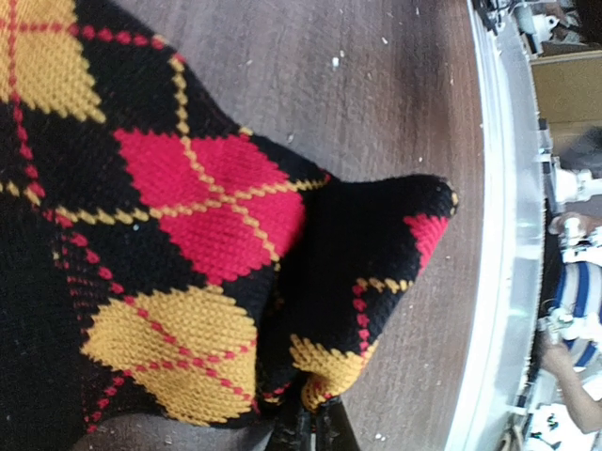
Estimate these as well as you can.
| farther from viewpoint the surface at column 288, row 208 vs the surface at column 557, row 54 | surface at column 557, row 54 |
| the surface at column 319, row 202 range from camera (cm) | 8.6 |
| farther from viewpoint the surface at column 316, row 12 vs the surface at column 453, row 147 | surface at column 453, row 147 |
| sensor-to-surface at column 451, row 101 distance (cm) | 18.3 |
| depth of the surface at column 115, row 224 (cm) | 5.3 |
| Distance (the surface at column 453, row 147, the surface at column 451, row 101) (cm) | 3.4 |
